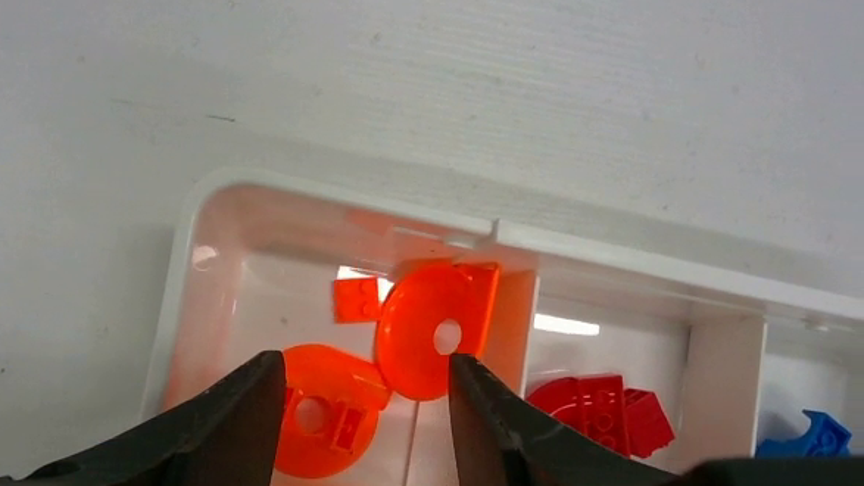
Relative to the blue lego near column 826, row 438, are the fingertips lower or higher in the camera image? Higher.
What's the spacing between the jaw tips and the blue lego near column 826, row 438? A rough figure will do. 19 cm.
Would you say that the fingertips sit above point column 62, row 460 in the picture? Yes.
